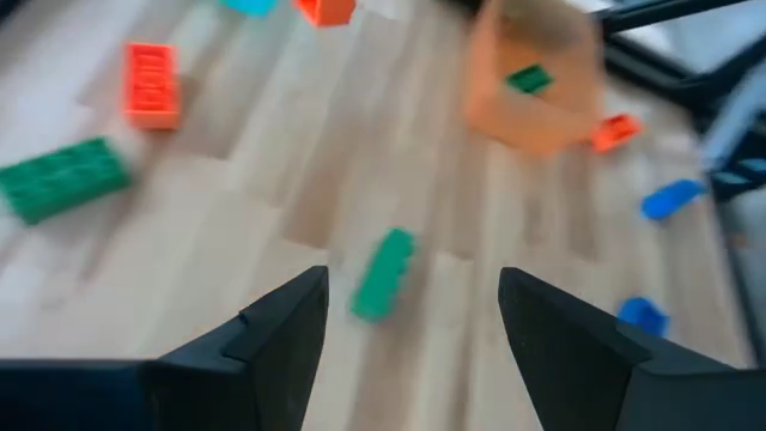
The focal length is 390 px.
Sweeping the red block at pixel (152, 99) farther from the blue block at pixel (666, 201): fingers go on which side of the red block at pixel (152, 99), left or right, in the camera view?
Right
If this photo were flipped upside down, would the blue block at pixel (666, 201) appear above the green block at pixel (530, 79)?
Yes
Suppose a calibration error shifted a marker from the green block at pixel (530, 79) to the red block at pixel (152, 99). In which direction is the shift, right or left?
Left
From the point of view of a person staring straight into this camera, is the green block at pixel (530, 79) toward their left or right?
Left
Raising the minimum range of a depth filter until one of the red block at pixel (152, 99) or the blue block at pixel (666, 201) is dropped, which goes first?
The red block
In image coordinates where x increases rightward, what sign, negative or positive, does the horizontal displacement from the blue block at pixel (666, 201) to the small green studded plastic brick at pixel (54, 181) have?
Negative
